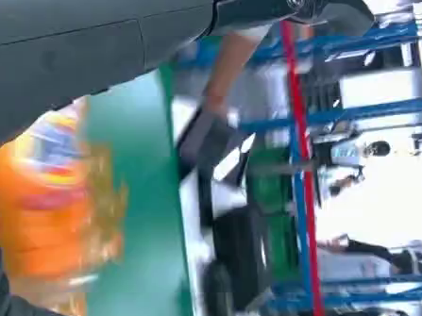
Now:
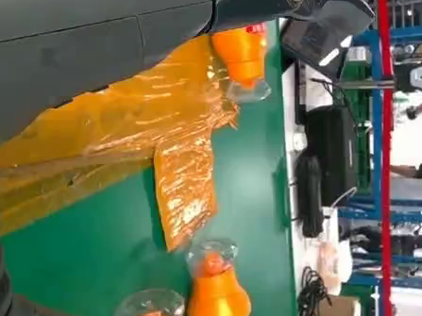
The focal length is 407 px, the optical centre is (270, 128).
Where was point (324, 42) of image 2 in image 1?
[223, 149]
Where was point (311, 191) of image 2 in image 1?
[218, 309]
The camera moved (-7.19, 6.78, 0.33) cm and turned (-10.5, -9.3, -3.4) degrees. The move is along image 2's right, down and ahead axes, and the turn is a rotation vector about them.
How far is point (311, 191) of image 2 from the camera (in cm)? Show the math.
Match in image 1: (218, 309)
Lens distortion: small
Corrected for the turn = (218, 309) rotated by (10.5, 9.3, 3.4) degrees = (278, 223)
Disparity in x = 278 - 311 = -33 px
Pixels from centre = 278 - 270 = 8 px
Depth = (focal length * move right - pixels from centre * move ahead) / disparity = (407 * (-7.19) - 8 * 0.33) / (-33) = (-2926.33 - 2.64) / (-33) = -2928.97 / (-33) = 88.8 cm
